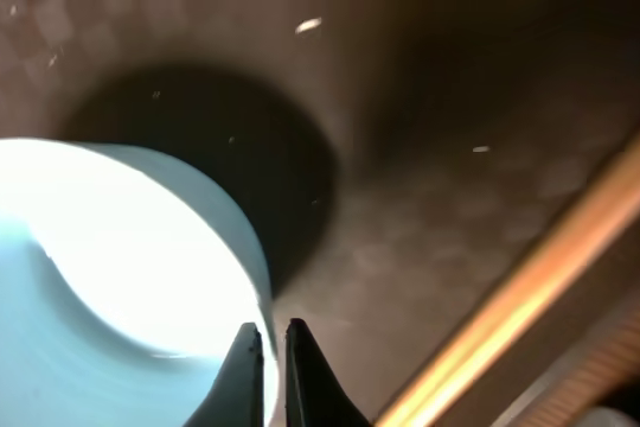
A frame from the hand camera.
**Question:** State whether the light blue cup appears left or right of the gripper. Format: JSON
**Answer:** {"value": "left"}

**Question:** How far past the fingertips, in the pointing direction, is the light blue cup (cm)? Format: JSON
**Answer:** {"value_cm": 5.6}

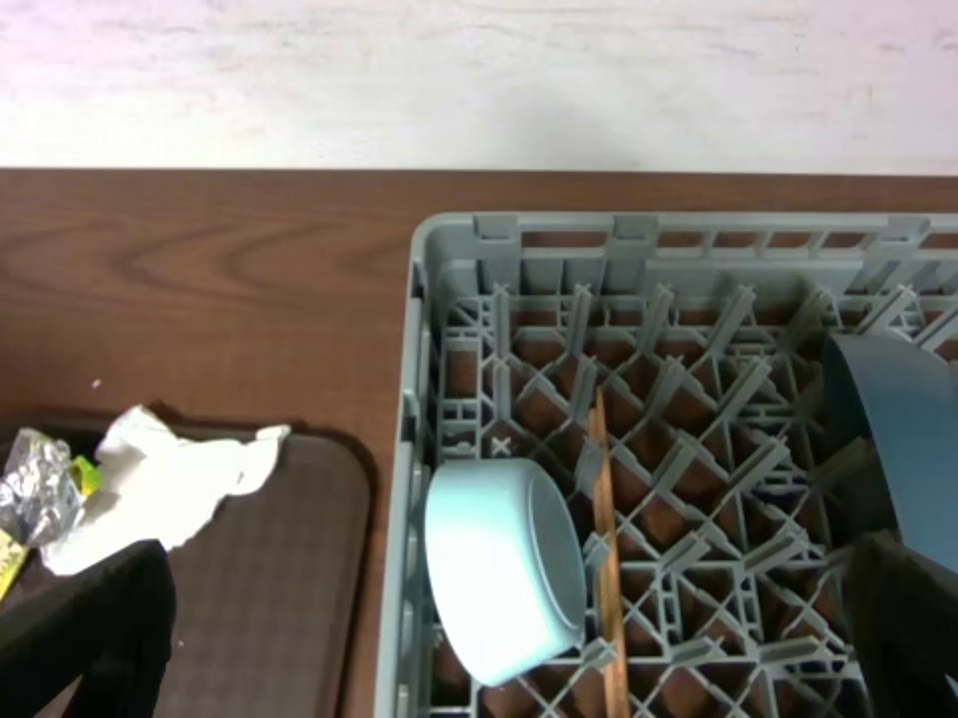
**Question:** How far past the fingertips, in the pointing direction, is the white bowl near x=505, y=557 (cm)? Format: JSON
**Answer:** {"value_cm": 16.7}

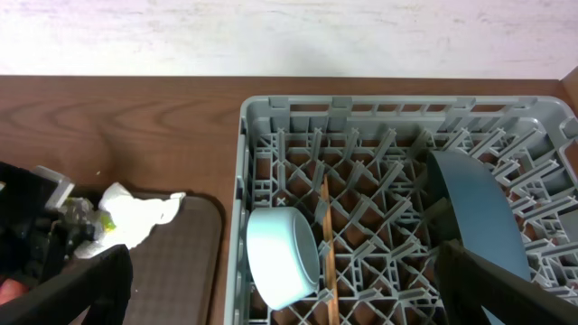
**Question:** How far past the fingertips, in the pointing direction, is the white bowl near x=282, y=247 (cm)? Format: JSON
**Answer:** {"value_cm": 17.0}

